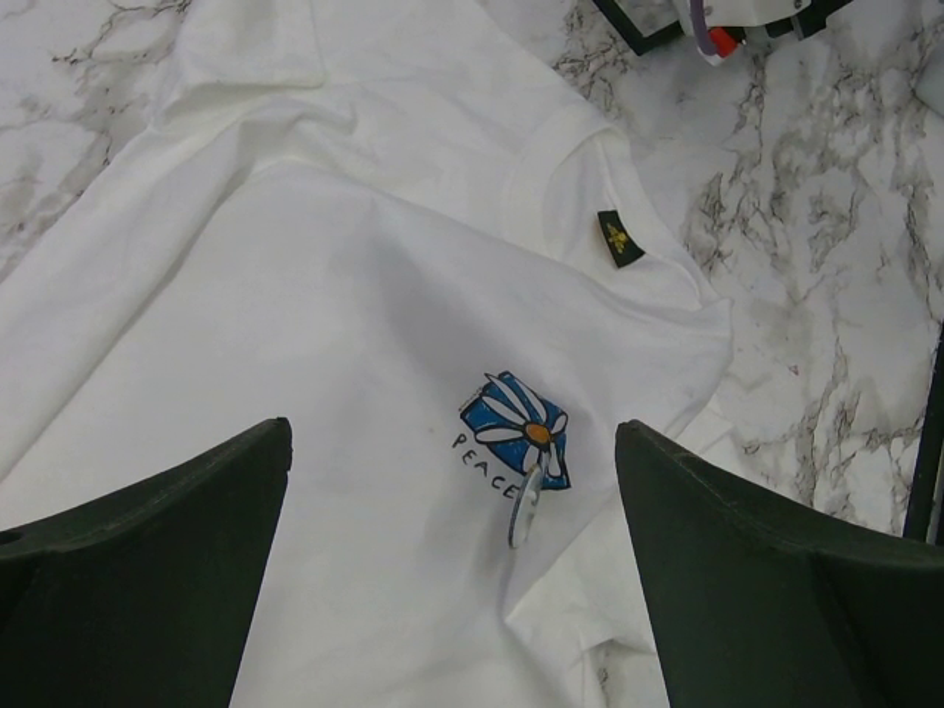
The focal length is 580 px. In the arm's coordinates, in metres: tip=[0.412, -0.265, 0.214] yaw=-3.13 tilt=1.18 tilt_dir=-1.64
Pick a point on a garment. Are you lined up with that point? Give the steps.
Garment: pixel (295, 295)
Where the gripper would land if lowered vertically: (403, 489)
Gap right in the image: about -0.067 m
Gap up in the image: about 0.110 m
Image right, in the arm's axes = (cos(yaw), sin(yaw)) = (cos(-3.13), sin(-3.13)) = (-1.000, -0.012)
Image up, in the arm's axes = (-sin(yaw), cos(yaw)) = (0.012, -1.000)
Move = gap right * image right + gap up * image up = -0.067 * (-1.000, -0.012) + 0.110 * (0.012, -1.000) = (0.068, -0.109) m
New position = tip + move = (0.412, -0.265) + (0.068, -0.109) = (0.480, -0.374) m
Distance to move = sqrt(0.068^2 + (-0.109)^2) = 0.128 m
Lined up (within 0.02 m)? 0.128 >= 0.02, so no
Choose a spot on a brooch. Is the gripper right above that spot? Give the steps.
Brooch: pixel (620, 239)
Where the gripper would land if lowered vertically: (403, 489)
Gap right in the image: about 0.139 m
Gap up in the image: about 0.164 m
Image right, in the arm's axes = (cos(yaw), sin(yaw)) = (cos(-3.13), sin(-3.13)) = (-1.000, -0.012)
Image up, in the arm's axes = (-sin(yaw), cos(yaw)) = (0.012, -1.000)
Move = gap right * image right + gap up * image up = 0.139 * (-1.000, -0.012) + 0.164 * (0.012, -1.000) = (-0.137, -0.166) m
New position = tip + move = (0.412, -0.265) + (-0.137, -0.166) = (0.275, -0.431) m
Distance to move = sqrt((-0.137)^2 + (-0.166)^2) = 0.215 m
Lined up (within 0.02 m)? 0.215 >= 0.02, so no
